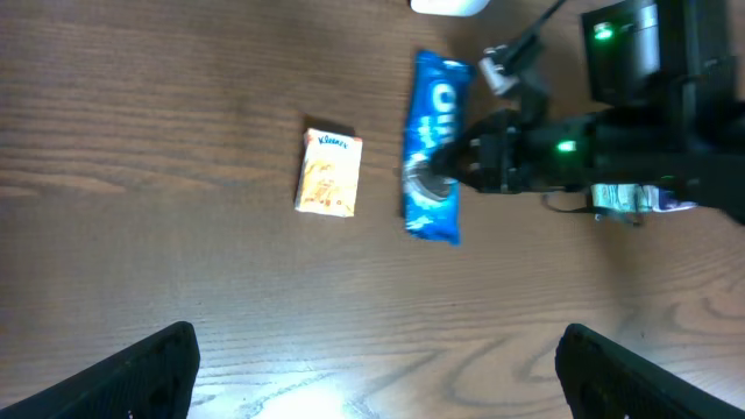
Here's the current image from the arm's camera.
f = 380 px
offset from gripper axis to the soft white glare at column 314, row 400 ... Left by 0.055 m, down by 0.240 m.
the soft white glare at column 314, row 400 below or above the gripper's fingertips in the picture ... Below.
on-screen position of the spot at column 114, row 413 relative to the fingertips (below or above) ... Below.
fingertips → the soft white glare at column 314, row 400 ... 0.296 m.
